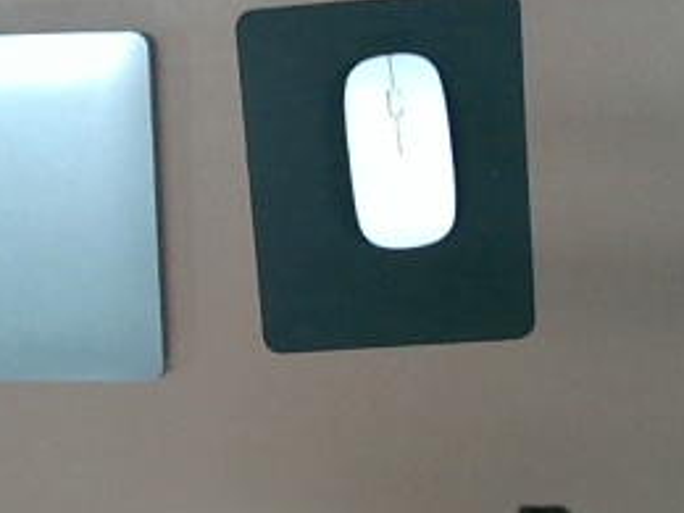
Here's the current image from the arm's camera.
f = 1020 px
Find the white mouse. Give the pixel, then the depth in mm. Write N/A for anything that's not in the picture. -> [401, 151], 582 mm
So how far is point [540, 259] from point [651, 161]? -> about 86 mm
